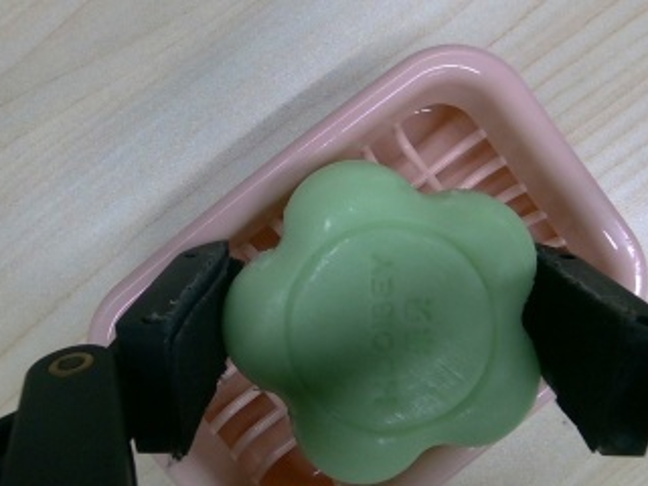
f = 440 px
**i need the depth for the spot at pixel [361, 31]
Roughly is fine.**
13 centimetres

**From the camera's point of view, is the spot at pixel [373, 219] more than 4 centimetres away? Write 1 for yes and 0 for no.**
1

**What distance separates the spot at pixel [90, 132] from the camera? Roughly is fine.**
13 centimetres

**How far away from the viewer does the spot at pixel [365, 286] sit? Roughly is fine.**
8 centimetres

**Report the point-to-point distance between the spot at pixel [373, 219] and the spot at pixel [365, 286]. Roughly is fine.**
1 centimetre

